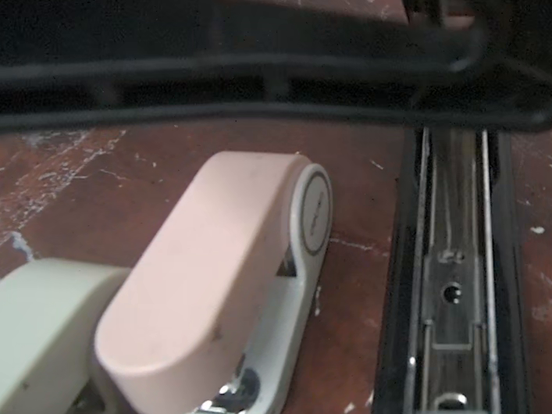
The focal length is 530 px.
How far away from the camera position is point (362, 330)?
138 mm

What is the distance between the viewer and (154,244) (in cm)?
12.6

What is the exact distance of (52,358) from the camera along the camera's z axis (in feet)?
0.410

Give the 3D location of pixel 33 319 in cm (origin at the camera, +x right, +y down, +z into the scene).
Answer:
(-4.5, 2.0, 12.9)

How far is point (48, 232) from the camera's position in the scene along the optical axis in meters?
0.193

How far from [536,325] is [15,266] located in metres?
0.151

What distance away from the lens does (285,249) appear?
13.5cm

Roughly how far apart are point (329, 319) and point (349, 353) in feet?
0.035

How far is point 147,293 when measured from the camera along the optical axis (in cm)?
11.7

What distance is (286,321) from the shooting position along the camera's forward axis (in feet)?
0.453

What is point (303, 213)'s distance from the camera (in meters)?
0.138

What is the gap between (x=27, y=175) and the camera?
0.693 ft

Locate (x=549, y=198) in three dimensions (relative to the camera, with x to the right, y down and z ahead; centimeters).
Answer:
(7.8, -0.1, 13.9)

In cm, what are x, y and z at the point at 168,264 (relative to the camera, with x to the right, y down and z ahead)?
(-1.9, 1.0, 12.1)
